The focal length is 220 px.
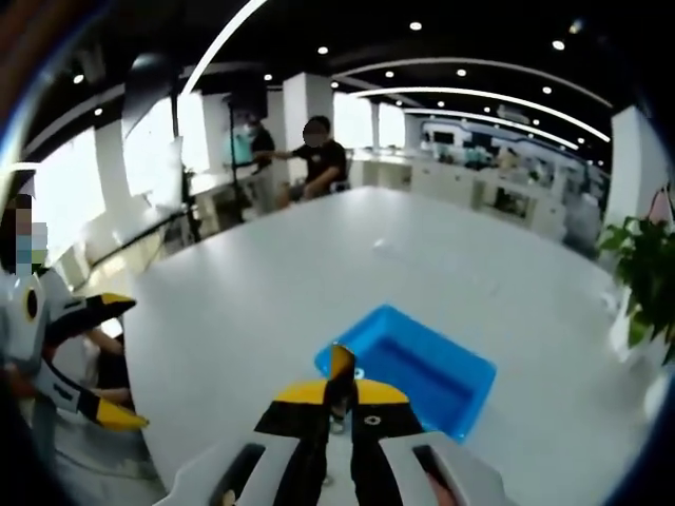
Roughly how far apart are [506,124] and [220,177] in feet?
18.40

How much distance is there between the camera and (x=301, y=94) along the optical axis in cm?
265.7

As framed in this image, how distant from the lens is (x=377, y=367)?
0.26 metres

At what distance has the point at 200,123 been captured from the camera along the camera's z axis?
250.5cm

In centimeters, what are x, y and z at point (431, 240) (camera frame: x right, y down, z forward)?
(25.0, -7.6, 56.9)

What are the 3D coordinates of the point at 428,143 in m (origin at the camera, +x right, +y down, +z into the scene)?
(1.971, -2.778, 4.128)

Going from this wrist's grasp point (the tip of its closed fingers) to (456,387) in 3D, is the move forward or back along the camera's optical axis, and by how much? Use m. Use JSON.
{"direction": "forward", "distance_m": 0.098}

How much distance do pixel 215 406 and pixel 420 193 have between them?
2676 mm

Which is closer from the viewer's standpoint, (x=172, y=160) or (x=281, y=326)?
(x=281, y=326)

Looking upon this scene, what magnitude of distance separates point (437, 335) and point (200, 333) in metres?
0.35

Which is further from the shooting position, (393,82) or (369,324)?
(393,82)

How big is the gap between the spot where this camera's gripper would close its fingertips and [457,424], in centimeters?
16.1

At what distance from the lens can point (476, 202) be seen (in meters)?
2.28

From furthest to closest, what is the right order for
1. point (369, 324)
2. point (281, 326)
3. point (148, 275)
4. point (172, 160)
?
1. point (172, 160)
2. point (148, 275)
3. point (281, 326)
4. point (369, 324)

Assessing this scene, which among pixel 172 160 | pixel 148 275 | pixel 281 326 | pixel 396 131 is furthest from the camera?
pixel 396 131

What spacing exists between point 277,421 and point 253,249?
54.4cm

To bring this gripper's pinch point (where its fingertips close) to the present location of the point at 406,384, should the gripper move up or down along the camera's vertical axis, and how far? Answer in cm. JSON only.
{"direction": "down", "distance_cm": 7.9}

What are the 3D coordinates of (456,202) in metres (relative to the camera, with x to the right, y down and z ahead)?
(1.285, -0.730, 2.163)

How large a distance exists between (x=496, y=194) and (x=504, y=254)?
408.8cm

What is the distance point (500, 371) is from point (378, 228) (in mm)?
502

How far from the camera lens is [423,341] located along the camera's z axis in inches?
10.00

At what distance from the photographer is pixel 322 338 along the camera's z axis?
1.017 feet

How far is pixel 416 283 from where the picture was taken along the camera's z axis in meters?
0.41

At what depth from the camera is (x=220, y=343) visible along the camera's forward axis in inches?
11.69

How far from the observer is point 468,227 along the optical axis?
65.9 cm

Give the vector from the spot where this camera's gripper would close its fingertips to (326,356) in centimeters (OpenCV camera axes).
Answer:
(-1.8, 3.1, 9.8)

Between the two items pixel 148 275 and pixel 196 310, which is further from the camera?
pixel 148 275
